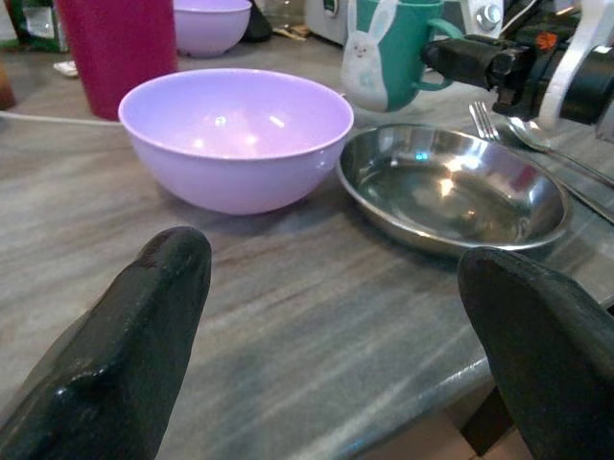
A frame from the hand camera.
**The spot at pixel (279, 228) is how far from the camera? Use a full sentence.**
The spot at pixel (279, 228) appears at a camera distance of 259 millimetres.

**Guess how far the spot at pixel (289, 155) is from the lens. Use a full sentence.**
The spot at pixel (289, 155) has a depth from the camera of 200 millimetres.

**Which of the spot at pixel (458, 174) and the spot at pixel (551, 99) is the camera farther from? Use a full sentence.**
As for the spot at pixel (458, 174) and the spot at pixel (551, 99), the farther away is the spot at pixel (458, 174).

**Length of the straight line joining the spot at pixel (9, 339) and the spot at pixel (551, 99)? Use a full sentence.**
The spot at pixel (551, 99) lies at a distance from the spot at pixel (9, 339) of about 341 millimetres.

